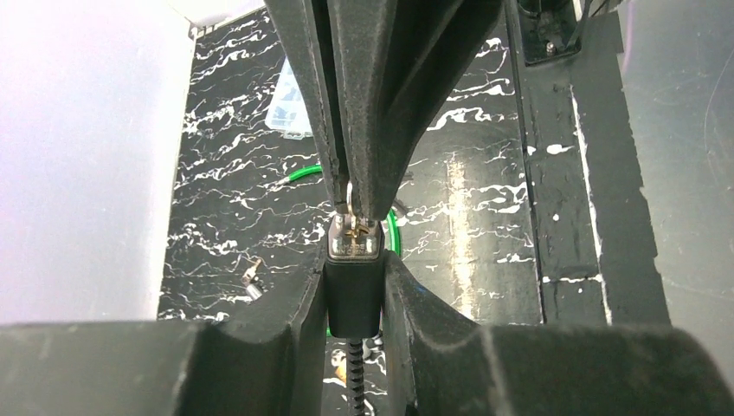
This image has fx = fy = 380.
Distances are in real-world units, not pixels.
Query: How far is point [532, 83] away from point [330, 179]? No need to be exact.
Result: 50 centimeters
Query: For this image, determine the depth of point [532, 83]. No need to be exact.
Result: 52 centimeters
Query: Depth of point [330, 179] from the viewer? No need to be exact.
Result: 12 centimeters
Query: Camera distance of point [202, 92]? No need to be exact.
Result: 86 centimeters
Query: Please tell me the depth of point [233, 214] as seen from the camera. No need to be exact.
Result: 72 centimeters
